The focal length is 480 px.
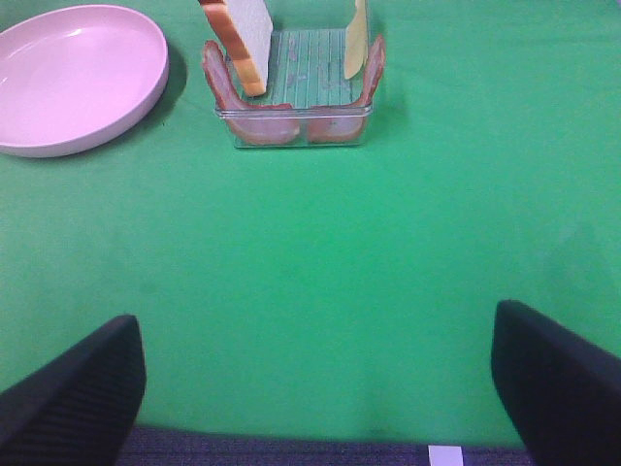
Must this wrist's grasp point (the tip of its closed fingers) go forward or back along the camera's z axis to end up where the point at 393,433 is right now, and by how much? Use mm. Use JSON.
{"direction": "forward", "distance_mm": 181}

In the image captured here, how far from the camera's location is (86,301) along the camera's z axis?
0.37 meters

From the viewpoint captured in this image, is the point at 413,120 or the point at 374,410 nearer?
the point at 374,410

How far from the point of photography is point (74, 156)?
44.8 centimetres

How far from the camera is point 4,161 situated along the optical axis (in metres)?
0.45

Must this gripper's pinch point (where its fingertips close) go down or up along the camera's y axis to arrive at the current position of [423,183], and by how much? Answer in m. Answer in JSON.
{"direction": "up", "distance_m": 0.058}

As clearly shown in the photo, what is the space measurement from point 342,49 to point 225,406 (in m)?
0.36

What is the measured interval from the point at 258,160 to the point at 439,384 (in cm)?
23.5

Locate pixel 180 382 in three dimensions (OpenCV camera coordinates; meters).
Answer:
(-0.087, 0.112, 0.328)

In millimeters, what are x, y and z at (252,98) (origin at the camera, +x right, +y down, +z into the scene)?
(-56, -114, 474)

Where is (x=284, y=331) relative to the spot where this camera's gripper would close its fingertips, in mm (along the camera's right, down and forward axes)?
(-18, 51, 222)

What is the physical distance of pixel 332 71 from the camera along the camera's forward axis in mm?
489

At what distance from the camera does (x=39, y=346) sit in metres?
0.35

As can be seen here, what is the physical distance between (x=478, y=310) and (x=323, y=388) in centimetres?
12.1

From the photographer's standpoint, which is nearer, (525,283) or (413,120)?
(525,283)

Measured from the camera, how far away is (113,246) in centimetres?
39.2

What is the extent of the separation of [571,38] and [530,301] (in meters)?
0.30

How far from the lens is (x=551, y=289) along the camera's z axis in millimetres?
346

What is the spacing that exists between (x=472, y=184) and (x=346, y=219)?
0.355ft

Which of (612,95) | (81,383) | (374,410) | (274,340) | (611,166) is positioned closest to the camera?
(81,383)

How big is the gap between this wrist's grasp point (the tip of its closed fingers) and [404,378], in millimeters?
221

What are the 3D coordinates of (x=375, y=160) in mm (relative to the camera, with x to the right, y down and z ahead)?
(57, -48, 423)

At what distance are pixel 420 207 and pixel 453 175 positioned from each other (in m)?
0.04

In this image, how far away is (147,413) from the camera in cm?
31.9

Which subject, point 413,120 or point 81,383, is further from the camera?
point 413,120

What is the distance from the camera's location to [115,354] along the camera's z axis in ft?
0.34

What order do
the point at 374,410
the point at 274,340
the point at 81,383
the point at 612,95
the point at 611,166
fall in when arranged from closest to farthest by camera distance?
the point at 81,383 → the point at 374,410 → the point at 274,340 → the point at 611,166 → the point at 612,95
